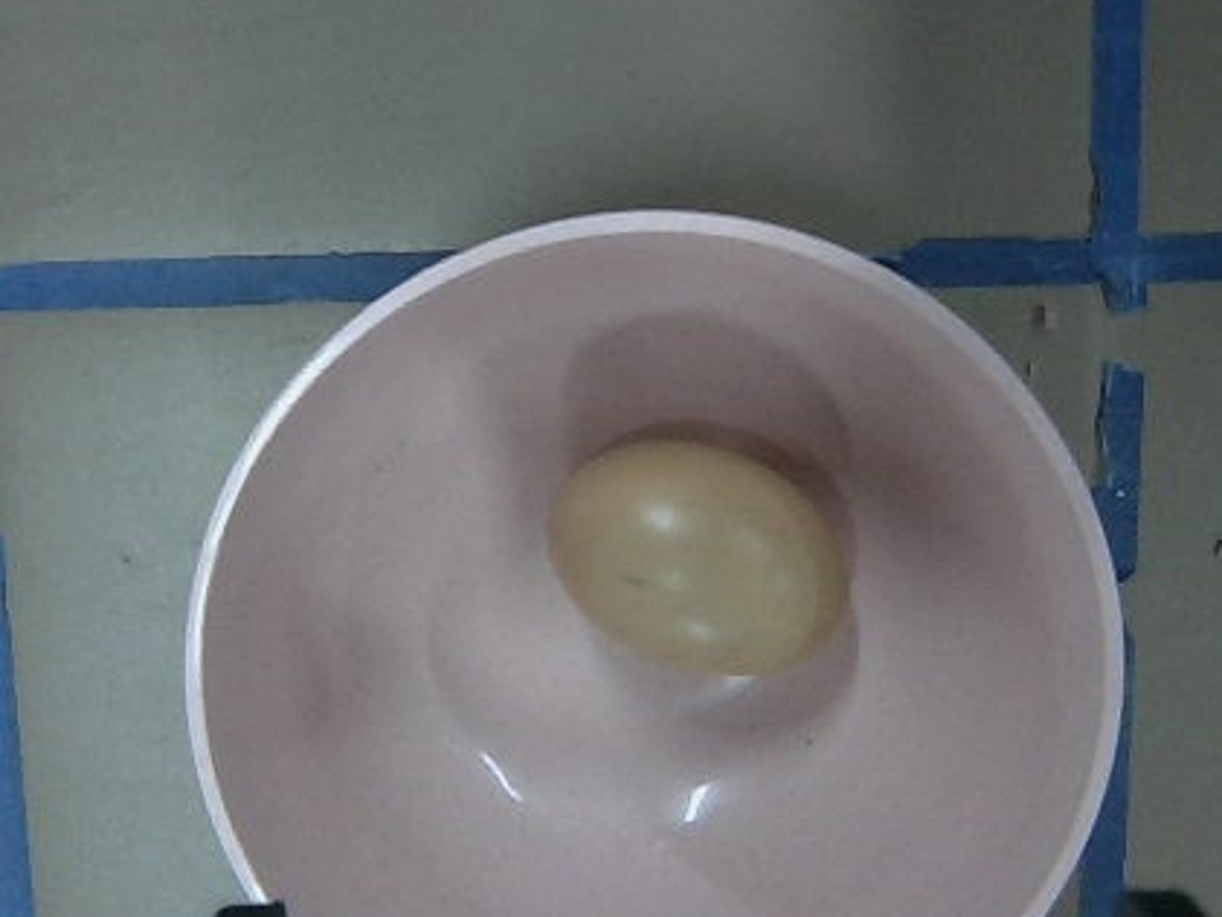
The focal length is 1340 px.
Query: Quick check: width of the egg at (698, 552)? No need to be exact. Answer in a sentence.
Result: A grasp on the egg at (698, 552) requires a jaw opening of about 56mm.
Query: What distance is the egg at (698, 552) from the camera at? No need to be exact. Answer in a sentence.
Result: Along the camera's viewing axis, the egg at (698, 552) is 238mm out.
